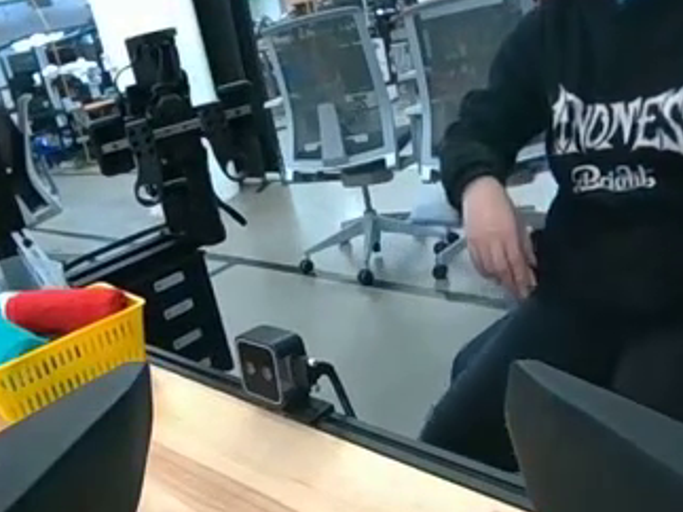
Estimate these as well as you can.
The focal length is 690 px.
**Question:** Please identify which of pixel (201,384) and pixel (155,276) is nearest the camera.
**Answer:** pixel (201,384)

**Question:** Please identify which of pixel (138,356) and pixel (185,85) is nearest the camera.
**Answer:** pixel (138,356)

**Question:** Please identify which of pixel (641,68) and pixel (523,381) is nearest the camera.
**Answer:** pixel (523,381)

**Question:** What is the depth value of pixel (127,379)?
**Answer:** 93 mm

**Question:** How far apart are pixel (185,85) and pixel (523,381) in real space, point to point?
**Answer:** 769 mm

